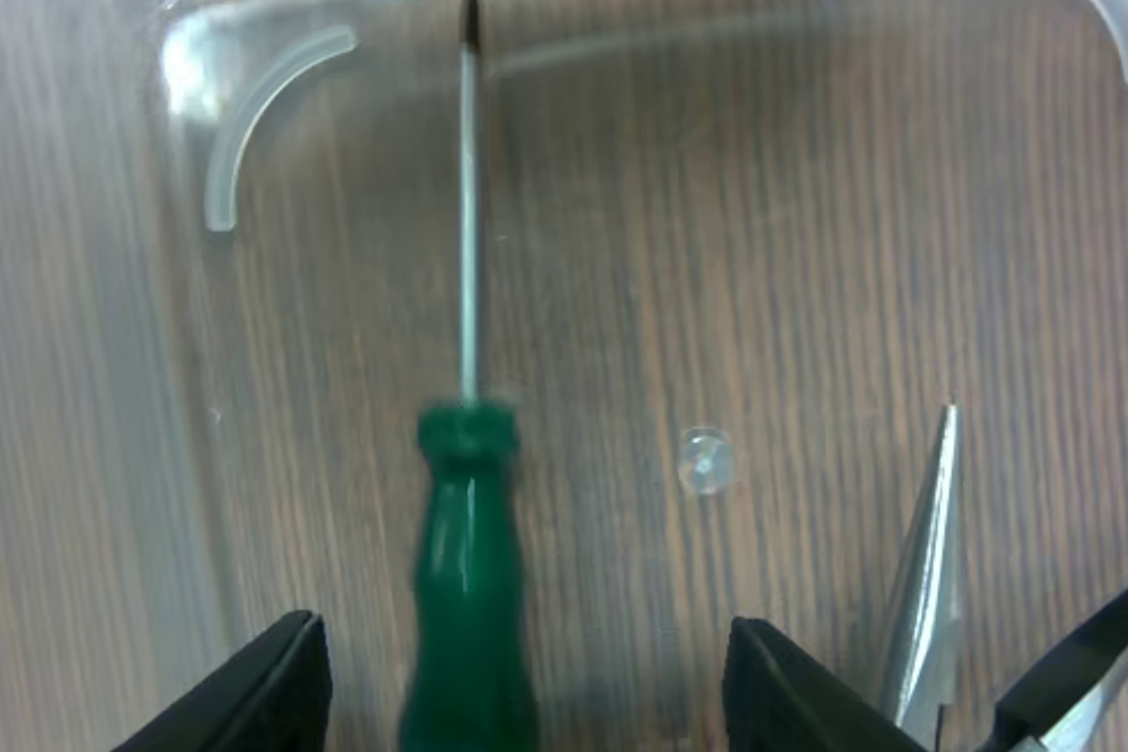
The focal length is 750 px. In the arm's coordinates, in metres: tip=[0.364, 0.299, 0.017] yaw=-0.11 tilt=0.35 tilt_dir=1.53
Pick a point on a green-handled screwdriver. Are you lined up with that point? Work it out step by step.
Green-handled screwdriver: at (468, 725)
Spot straight below the gripper: (528, 580)
Error right in the picture ≈ -0.009 m
Error up in the picture ≈ -0.020 m
Picture right, in the arm's axes = (cos(yaw), sin(yaw)) = (cos(-0.11), sin(-0.11)) = (0.994, -0.110)
Picture up, in the arm's axes = (-sin(yaw), cos(yaw)) = (0.110, 0.994)
Move = error right × picture right + error up × picture up = -0.009 × (0.994, -0.110) + (-0.020) × (0.110, 0.994) = (-0.011, -0.019) m
Target = tip + move = (0.364, 0.299) + (-0.011, -0.019) = (0.353, 0.280) m
Length of the move = √((-0.011)² + (-0.019)²) = 0.022 m
Lined up (within 0.02 m)? 0.022 ≥ 0.02, so no
